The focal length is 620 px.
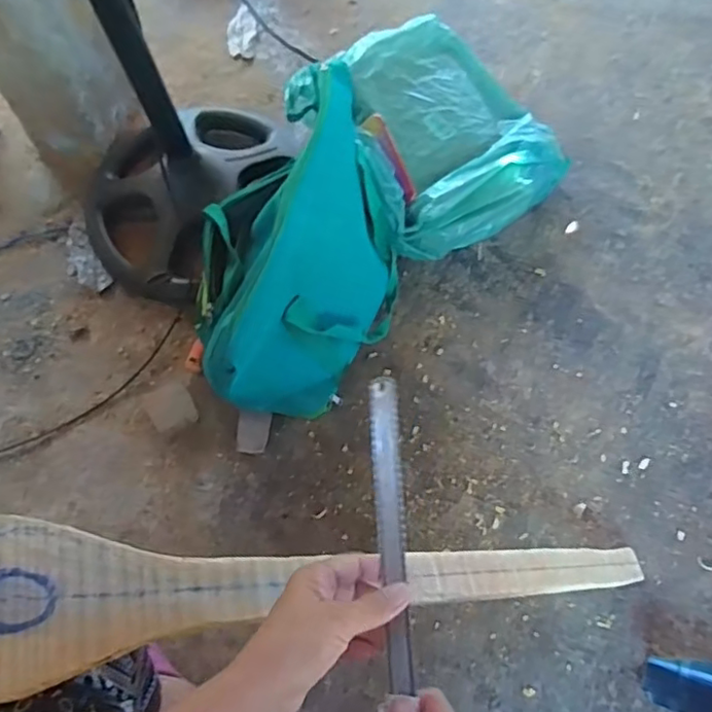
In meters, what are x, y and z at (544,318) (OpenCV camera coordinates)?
(0.297, -0.056, 0.971)

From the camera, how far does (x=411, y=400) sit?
3.021 ft

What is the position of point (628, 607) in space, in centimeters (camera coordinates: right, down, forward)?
(35.5, 32.9, 77.4)

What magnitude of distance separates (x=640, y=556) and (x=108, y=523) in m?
0.739

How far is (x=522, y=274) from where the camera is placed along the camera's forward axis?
101.2 centimetres

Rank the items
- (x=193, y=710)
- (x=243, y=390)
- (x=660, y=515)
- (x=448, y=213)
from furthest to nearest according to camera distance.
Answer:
(x=448, y=213) → (x=660, y=515) → (x=243, y=390) → (x=193, y=710)

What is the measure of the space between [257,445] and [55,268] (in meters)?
0.492

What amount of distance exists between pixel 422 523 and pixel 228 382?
0.352 meters

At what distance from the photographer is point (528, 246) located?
3.396 ft

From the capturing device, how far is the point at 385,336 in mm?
961

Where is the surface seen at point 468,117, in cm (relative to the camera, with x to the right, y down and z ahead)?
(18.2, -37.8, 102.1)

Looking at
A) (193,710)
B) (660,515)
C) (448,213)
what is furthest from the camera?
(448,213)

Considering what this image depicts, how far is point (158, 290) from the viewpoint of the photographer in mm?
1019

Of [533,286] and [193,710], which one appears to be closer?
[193,710]

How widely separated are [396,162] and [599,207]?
0.361m

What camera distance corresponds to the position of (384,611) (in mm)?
397

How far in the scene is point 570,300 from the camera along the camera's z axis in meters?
0.984

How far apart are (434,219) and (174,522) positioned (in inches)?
22.97

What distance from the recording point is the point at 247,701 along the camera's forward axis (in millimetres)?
343

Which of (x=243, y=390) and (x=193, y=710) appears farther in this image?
(x=243, y=390)

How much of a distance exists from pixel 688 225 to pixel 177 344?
85.6cm

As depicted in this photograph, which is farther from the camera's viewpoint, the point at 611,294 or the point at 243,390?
the point at 611,294

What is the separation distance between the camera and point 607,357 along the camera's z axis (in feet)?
3.065
